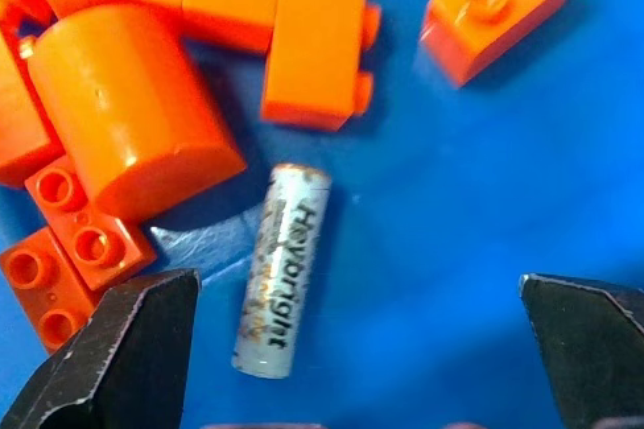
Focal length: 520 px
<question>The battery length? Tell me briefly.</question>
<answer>Approximately 4.4 cm.</answer>
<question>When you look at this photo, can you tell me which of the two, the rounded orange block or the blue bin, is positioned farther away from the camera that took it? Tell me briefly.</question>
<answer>The blue bin, by depth.</answer>
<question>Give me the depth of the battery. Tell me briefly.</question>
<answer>Estimated at 10.8 cm.</answer>
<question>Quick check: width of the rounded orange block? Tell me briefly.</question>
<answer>2.9 cm or so.</answer>
